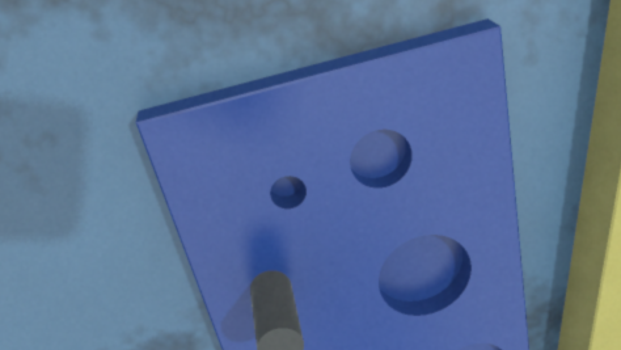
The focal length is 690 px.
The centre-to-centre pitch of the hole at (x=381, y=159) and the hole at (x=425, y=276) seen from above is 1.5in.
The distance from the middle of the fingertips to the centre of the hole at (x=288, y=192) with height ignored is 0.4in.
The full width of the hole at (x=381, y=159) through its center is 0.6in.
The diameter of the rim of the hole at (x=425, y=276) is 1.0in.
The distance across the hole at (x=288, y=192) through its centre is 0.4in.
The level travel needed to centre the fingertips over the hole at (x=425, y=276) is 1.6in.
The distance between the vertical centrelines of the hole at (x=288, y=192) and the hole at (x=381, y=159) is 0.9in.
